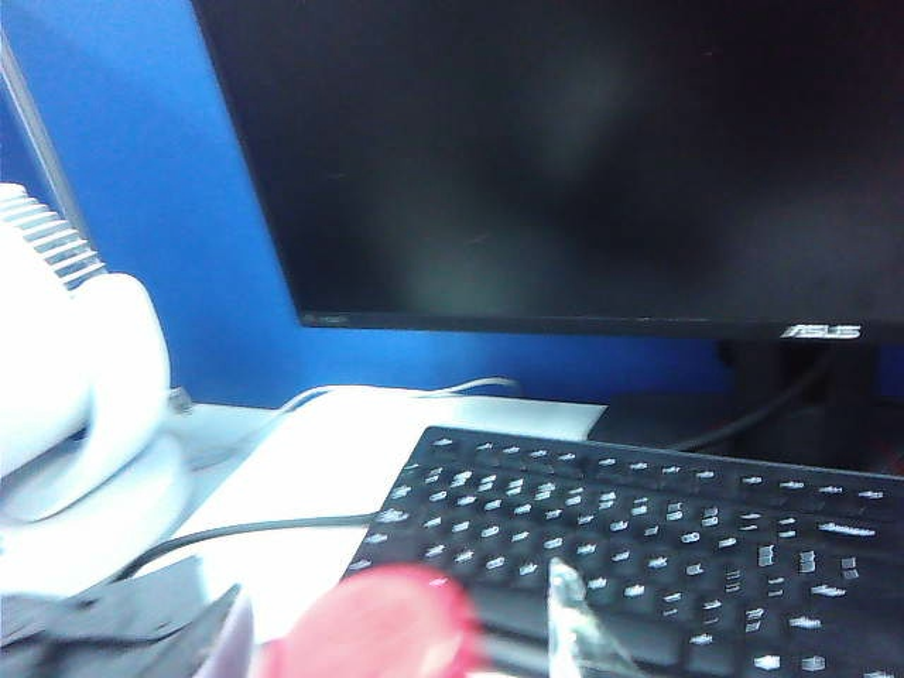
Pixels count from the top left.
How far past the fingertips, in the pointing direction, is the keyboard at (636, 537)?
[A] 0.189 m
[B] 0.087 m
A
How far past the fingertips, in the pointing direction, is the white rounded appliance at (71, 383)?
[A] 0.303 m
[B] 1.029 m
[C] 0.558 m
A
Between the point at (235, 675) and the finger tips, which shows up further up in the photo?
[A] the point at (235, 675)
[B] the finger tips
B
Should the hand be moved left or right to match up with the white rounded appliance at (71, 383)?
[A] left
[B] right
A
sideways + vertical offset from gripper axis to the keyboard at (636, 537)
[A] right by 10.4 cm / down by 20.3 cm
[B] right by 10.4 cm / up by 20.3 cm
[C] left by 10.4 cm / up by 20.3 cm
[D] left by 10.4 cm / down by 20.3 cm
A
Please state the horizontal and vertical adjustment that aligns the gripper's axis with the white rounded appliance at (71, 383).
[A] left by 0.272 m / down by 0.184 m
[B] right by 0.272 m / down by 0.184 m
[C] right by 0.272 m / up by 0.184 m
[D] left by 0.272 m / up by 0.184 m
A
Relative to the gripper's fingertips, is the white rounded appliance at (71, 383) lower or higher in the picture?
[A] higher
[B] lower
A
